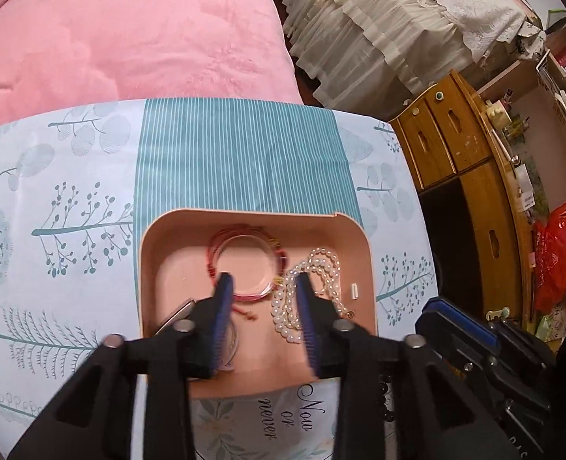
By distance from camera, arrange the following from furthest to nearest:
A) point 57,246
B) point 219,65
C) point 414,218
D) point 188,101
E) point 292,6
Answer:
point 292,6, point 219,65, point 414,218, point 188,101, point 57,246

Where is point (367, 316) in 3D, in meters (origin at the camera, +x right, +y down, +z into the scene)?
(0.074, 0.075, 0.192)

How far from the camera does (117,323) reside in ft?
0.488

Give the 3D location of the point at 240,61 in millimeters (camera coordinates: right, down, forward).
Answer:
(-83, -350, 413)

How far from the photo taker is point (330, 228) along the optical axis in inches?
8.33

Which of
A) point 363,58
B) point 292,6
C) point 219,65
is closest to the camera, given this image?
point 219,65

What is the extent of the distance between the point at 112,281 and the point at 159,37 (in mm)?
521

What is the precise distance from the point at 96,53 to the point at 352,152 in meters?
0.551

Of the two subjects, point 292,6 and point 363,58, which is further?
point 292,6

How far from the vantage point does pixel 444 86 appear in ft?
1.982

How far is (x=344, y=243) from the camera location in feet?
0.724

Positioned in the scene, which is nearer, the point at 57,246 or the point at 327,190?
the point at 57,246

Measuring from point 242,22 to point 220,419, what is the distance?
0.763 meters

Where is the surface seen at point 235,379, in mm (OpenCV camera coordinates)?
(-34, 117, 161)

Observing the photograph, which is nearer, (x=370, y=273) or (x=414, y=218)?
(x=370, y=273)

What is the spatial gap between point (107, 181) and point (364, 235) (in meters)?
0.228

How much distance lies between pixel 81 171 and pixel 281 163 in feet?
0.654

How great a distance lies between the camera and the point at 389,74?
745mm

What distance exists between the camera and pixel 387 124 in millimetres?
345

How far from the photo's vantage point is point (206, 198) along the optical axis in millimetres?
203

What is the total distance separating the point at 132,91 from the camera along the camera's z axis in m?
0.317

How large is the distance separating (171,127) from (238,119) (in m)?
0.071

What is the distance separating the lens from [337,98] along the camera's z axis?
3.184ft
